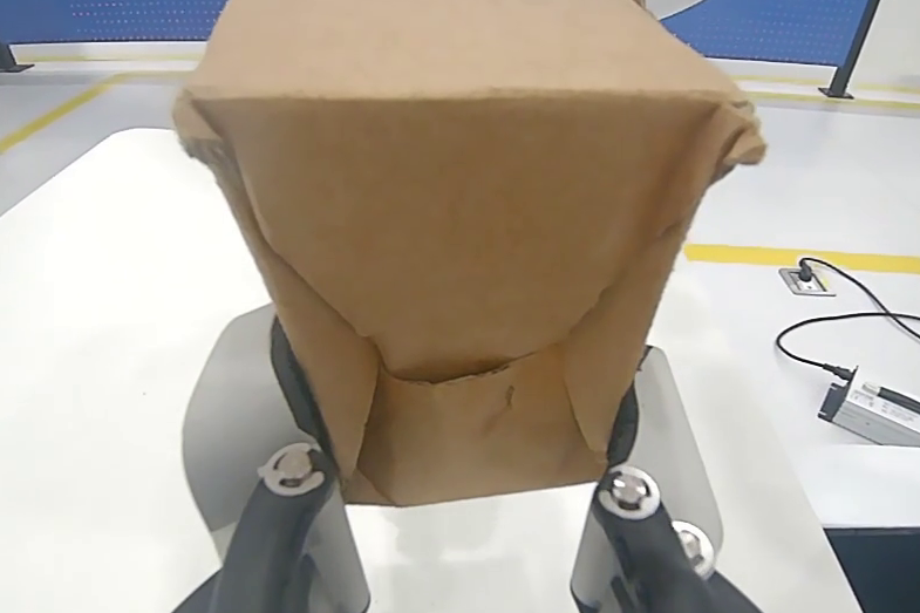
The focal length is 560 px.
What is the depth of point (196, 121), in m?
0.066
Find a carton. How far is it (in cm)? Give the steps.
Pixel: (460, 176)
Edges: (182, 89), (648, 328)
Size in the image = √((648 - 182)² + (328 - 89)²) = 524 px
True size ≈ 7.2 cm
Depth = focal length × true size / size in the image = 560 × 7.2 / 524 = 7.7 cm
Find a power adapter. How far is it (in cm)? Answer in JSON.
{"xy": [895, 415], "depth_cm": 107.4}
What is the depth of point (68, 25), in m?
2.741
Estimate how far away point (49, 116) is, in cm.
234.4
